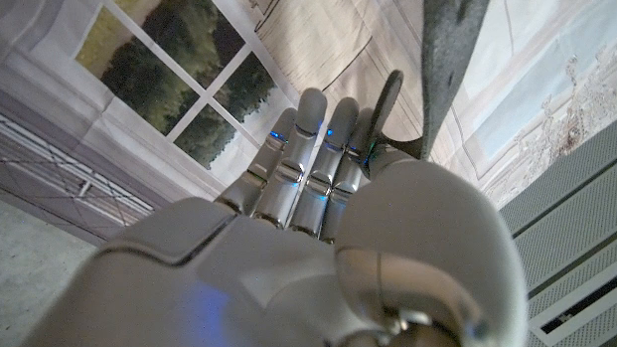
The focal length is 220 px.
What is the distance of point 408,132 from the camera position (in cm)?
32.3

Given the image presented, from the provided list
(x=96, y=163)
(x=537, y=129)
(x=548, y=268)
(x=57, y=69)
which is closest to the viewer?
(x=57, y=69)

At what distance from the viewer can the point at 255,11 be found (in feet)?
0.924

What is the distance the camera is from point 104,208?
0.335 m

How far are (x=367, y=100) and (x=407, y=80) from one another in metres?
0.056

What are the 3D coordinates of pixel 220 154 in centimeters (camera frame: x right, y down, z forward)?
(-13.9, -2.7, 35.0)

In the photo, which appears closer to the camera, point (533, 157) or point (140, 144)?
point (140, 144)

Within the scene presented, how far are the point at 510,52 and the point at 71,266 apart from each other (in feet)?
2.443

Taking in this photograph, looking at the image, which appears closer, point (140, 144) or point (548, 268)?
point (140, 144)

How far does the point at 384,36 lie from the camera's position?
28.6cm

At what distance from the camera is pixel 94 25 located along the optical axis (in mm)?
262

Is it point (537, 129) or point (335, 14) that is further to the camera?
point (537, 129)

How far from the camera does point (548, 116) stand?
0.375m

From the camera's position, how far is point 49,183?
304 millimetres

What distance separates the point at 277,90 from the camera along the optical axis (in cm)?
31.5

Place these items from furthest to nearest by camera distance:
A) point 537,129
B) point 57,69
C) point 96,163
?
point 537,129 → point 96,163 → point 57,69

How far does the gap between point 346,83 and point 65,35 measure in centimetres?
33.7

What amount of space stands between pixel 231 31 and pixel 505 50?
362mm

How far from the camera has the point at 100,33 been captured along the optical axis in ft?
0.870

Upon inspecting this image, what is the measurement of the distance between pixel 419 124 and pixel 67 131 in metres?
0.478

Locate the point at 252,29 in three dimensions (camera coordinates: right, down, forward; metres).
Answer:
(-0.071, -0.170, 0.291)

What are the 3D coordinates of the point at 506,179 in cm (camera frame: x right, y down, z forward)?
(37.4, 1.1, 41.5)

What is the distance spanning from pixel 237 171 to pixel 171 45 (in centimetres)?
17.6
